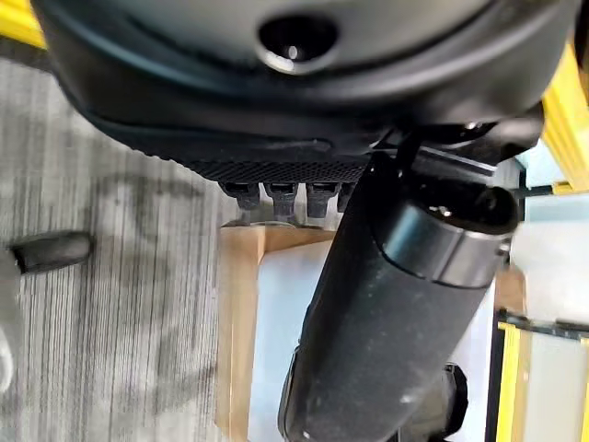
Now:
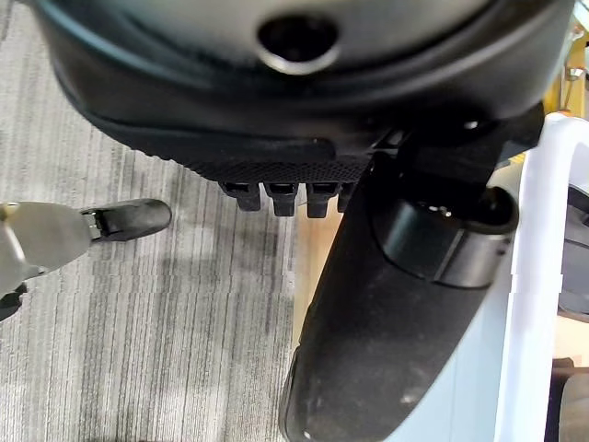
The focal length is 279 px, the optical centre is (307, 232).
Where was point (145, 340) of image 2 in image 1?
[64, 369]
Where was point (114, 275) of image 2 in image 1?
[25, 309]
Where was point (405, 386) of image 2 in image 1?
on the gripper
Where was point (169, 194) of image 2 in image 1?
[84, 222]
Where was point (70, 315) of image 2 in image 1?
out of view
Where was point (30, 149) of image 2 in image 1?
out of view
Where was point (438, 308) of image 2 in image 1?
on the gripper
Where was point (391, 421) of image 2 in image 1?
on the gripper
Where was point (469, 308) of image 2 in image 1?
on the gripper
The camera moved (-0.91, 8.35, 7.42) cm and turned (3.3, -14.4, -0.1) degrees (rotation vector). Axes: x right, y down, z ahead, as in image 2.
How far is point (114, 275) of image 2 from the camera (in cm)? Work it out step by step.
Same point in image 1: (25, 309)
Lens distortion: small
With the camera's turn undone = (25, 309) rotated by (-3.3, 14.4, 0.1) degrees = (137, 310)
Disparity in y = 310 − 275 = 35 px
Pixels from centre = 310 − 232 = 78 px
Depth = (focal length × move down − pixels from centre × move ahead) / disparity = (279 × 8.35 − 78 × 7.42) / 35 = (2329.65 − 578.76) / 35 = 1750.89 / 35 = 50.0 cm
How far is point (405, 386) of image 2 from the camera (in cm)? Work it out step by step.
Same point in image 1: it moves with the camera, so can't triangulate
Depth ≈ 6.5 cm
